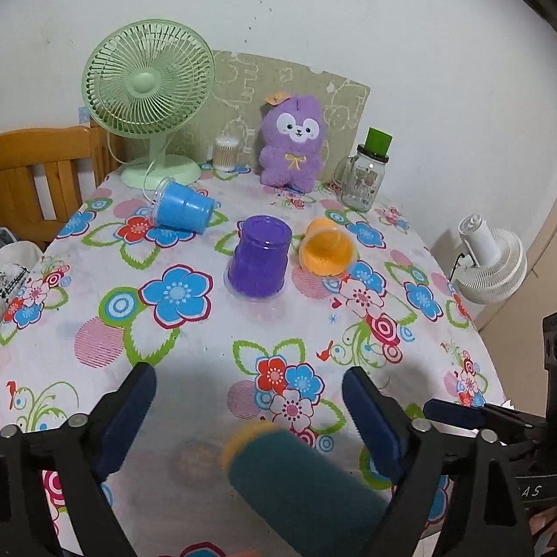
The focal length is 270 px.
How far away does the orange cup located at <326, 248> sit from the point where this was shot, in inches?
Maybe 14.5 in.
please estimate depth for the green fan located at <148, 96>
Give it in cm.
Maybe 31.1 cm.
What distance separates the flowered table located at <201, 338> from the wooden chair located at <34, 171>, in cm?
Estimated: 73.3 cm.
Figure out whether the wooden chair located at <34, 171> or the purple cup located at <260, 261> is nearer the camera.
The purple cup, it seems.
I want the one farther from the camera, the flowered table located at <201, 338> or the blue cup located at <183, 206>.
Farther: the blue cup
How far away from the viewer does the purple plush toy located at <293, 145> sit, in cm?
Somewhere near 48.7 cm.
